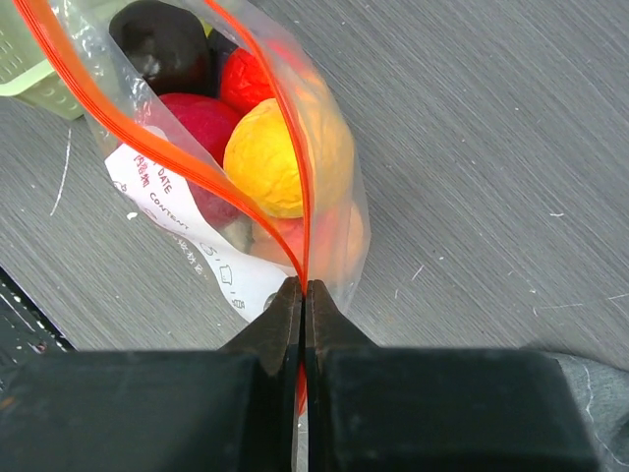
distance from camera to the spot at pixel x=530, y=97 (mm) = 349
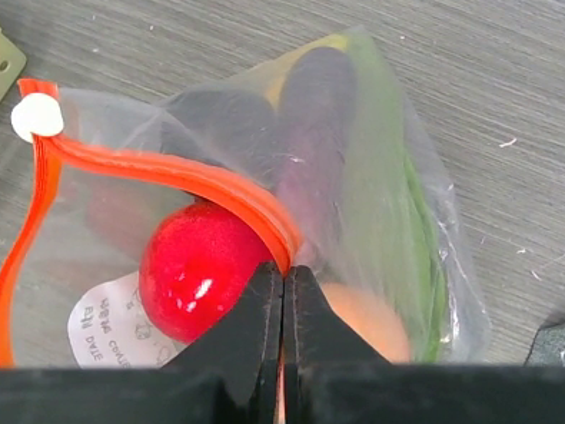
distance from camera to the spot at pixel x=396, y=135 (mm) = 378
